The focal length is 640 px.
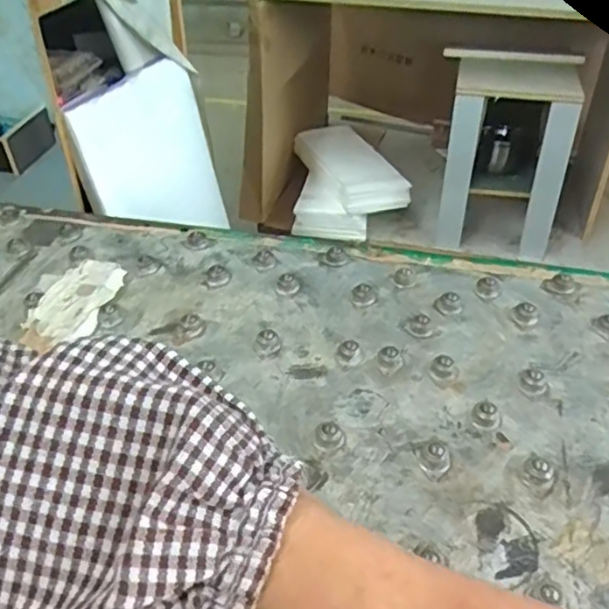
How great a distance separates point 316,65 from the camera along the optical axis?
6.804 ft

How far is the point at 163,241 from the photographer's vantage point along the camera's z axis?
90.6 cm

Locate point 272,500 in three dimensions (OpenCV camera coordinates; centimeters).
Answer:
(-0.8, 5.1, 16.6)

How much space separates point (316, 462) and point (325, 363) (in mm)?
135

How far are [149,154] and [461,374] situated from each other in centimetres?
90.7

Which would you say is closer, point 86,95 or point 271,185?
point 86,95

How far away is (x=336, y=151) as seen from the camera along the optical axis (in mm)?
1995

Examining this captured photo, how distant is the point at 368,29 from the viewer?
85.22 inches

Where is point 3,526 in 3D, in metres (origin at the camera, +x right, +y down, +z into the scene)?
(-0.076, 0.056, 0.160)

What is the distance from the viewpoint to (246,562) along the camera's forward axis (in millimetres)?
158

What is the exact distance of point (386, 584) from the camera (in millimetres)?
153

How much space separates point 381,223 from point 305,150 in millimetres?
357

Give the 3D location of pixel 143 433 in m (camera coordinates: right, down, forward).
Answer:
(-0.042, 0.034, 0.168)

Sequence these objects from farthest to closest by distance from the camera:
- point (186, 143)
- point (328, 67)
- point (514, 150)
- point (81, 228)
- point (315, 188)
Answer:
1. point (328, 67)
2. point (315, 188)
3. point (514, 150)
4. point (186, 143)
5. point (81, 228)

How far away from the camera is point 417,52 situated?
2.277 metres

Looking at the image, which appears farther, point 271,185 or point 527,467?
point 271,185

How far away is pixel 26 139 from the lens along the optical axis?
1096 mm

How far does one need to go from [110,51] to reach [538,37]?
1367mm

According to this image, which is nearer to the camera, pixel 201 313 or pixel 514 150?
pixel 201 313

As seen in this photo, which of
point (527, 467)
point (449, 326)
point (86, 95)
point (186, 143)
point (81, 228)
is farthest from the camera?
point (186, 143)

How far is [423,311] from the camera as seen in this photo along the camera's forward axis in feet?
2.582

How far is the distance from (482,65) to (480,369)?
1240mm

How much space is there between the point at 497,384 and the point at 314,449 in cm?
21.7
